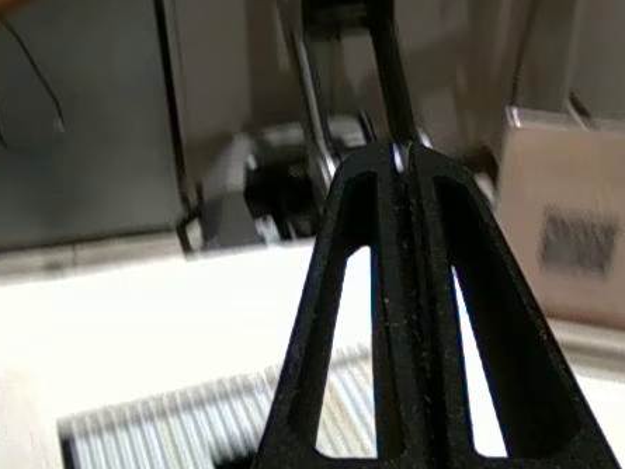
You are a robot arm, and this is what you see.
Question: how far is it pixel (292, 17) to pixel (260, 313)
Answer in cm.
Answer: About 90.0cm.

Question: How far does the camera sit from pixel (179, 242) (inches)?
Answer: Looks like 79.3in.

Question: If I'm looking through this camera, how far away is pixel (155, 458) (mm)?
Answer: Pixel (155, 458) sits about 340mm away.

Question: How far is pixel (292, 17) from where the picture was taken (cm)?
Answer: That's 142.6cm.

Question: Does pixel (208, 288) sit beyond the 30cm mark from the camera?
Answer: yep

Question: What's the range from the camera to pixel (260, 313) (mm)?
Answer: Pixel (260, 313) sits about 615mm away.

